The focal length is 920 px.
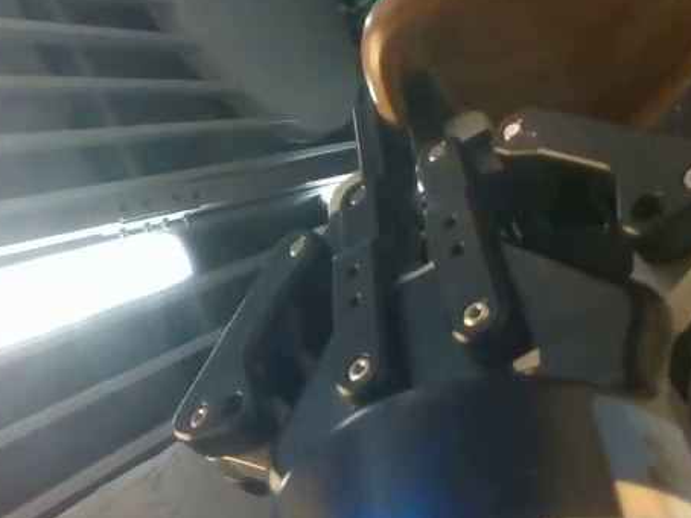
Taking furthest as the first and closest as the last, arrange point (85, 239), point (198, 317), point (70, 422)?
point (198, 317)
point (85, 239)
point (70, 422)

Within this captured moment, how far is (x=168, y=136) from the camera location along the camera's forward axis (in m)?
3.058

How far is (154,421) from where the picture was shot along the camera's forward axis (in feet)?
8.407

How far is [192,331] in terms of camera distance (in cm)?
284.1

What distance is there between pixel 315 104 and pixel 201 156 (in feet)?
2.760

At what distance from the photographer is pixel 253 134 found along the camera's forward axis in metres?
3.572

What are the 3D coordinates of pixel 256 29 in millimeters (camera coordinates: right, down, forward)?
(-362, -931, 3740)

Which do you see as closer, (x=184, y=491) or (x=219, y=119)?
(x=184, y=491)

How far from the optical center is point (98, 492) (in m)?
2.199

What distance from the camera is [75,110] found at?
2880 millimetres

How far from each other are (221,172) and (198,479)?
3.695 ft

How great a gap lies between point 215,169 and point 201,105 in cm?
37.5

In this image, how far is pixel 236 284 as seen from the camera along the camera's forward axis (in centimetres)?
306.1

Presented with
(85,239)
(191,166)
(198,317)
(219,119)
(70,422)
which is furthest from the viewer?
(219,119)

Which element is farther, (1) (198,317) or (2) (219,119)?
(2) (219,119)

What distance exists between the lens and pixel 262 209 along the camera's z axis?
10.955 feet

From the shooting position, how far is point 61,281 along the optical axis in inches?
94.46

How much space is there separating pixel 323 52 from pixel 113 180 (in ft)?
5.188

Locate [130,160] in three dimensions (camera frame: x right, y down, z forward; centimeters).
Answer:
(-68.8, -31.4, 292.1)

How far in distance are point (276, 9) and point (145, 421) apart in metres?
2.066

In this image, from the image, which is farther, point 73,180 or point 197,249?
point 197,249

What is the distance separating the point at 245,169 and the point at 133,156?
1.647ft

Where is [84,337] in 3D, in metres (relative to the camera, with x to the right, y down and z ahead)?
(-0.710, 0.214, 2.490)
